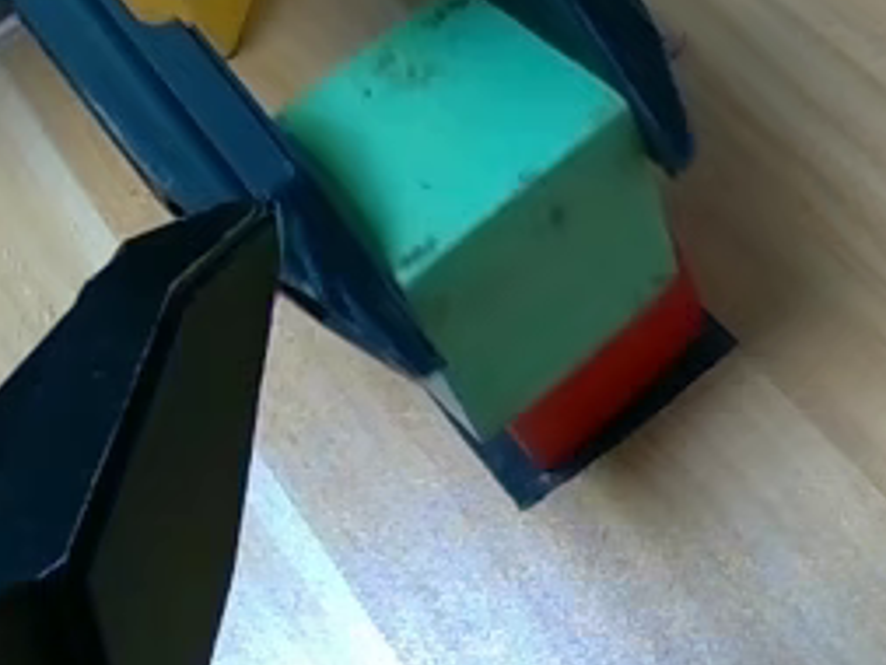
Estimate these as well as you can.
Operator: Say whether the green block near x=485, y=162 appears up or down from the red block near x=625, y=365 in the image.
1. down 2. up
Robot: 2
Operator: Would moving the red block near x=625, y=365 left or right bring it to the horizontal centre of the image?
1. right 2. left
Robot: 2
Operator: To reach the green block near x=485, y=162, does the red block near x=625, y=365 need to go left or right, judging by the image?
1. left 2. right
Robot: 1
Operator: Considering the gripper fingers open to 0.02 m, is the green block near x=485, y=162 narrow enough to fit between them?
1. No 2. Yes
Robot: 1
